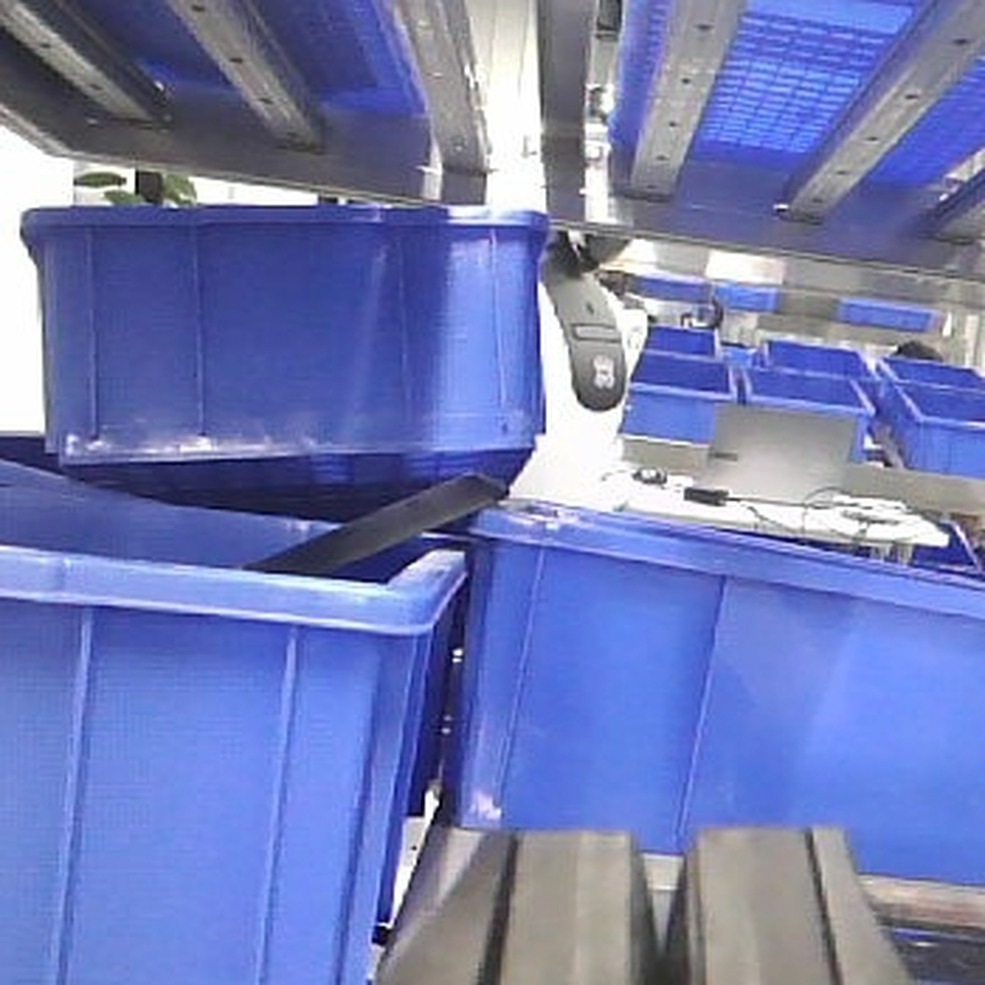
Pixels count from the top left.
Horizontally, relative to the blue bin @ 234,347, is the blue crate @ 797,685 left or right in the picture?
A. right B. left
A
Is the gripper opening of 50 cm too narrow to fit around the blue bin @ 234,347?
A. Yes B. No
B
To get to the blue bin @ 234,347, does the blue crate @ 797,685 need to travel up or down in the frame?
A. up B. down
A
